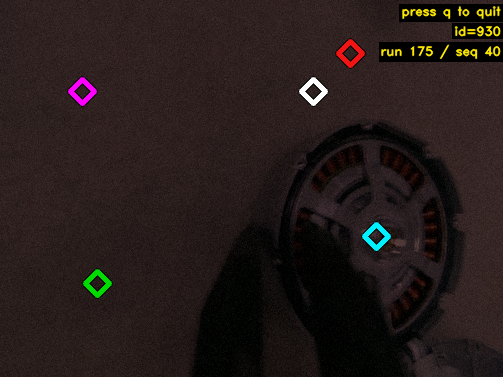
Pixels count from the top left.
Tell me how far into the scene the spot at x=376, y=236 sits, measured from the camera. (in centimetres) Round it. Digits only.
11
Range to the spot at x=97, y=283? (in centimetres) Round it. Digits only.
10
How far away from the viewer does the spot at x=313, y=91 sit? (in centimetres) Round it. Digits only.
15
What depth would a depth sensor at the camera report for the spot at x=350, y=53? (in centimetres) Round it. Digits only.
16
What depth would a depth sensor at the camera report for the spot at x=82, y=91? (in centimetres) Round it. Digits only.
11
